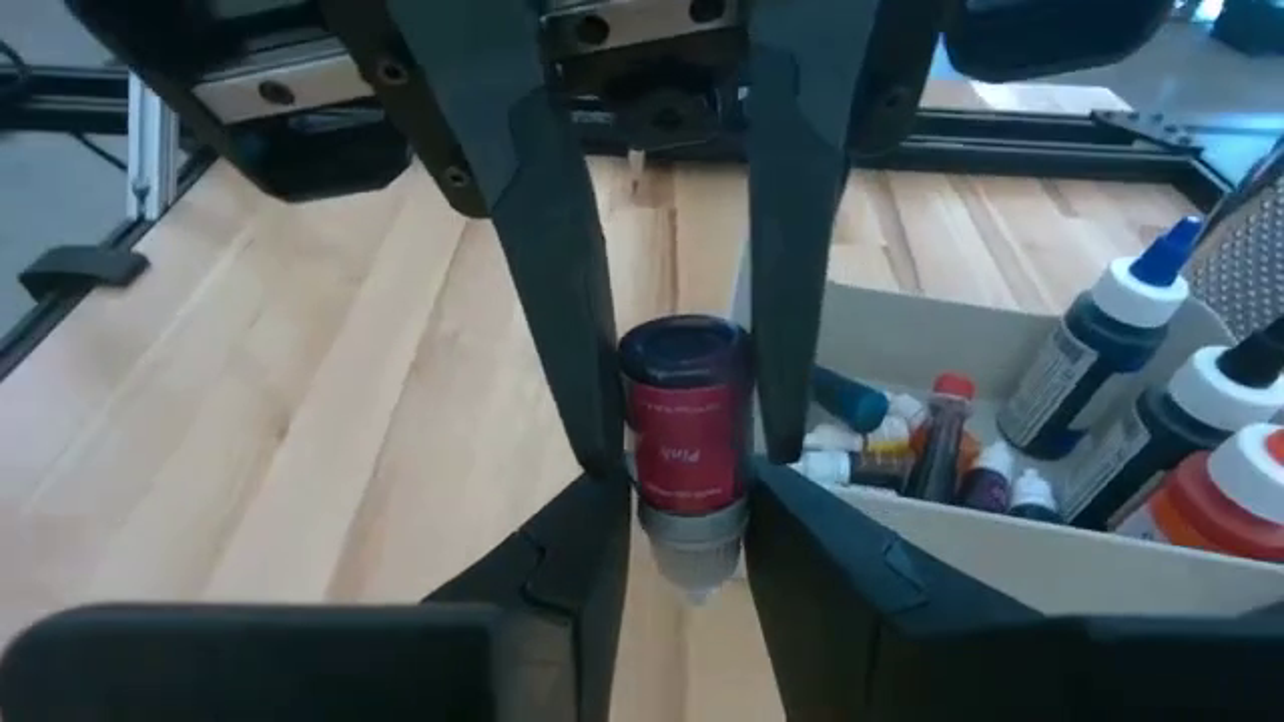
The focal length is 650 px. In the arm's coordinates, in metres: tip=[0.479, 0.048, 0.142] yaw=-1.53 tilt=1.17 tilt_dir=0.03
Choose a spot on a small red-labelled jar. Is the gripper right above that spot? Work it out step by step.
Small red-labelled jar: pixel (685, 351)
Spot straight below the gripper: (700, 475)
Offset right in the picture ≈ -0.005 m
Offset up in the picture ≈ -0.002 m
Picture right, in the arm's axes = (cos(yaw), sin(yaw)) = (cos(-1.53), sin(-1.53)) = (0.041, -0.999)
Picture up, in the arm's axes = (-sin(yaw), cos(yaw)) = (0.999, 0.041)
Move = offset right * picture right + offset up * picture up = -0.005 * (0.041, -0.999) + (-0.002) * (0.999, 0.041) = (-0.002, 0.005) m
Goal = tip + move = (0.479, 0.048) + (-0.002, 0.005) = (0.477, 0.053) m
Length of the move = sqrt((-0.002)^2 + 0.005^2) = 0.005 m
Lined up (within 0.02 m)? 0.005 < 0.02, so yes
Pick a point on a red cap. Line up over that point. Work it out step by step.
Red cap: pixel (951, 384)
Spot straight below the gripper: (700, 475)
Offset right in the picture ≈ 0.132 m
Offset up in the picture ≈ 0.137 m
Picture right, in the arm's axes = (cos(yaw), sin(yaw)) = (cos(-1.53), sin(-1.53)) = (0.041, -0.999)
Picture up, in the arm's axes = (-sin(yaw), cos(yaw)) = (0.999, 0.041)
Move = offset right * picture right + offset up * picture up = 0.132 * (0.041, -0.999) + 0.137 * (0.999, 0.041) = (0.142, -0.126) m
Goal = tip + move = (0.479, 0.048) + (0.142, -0.126) = (0.621, -0.078) m
Length of the move = sqrt(0.142^2 + (-0.126)^2) = 0.190 m
Lined up to begin with (within 0.02 m)? 0.190 >= 0.02, so no
